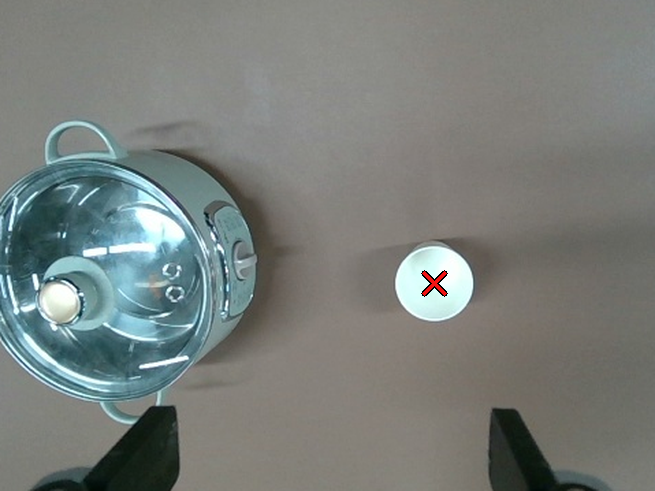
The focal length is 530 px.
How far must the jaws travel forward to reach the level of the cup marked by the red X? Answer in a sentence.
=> The cup marked by the red X is 36.9 cm ahead.
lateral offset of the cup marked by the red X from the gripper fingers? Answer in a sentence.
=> My estimate is 7.7 cm right.
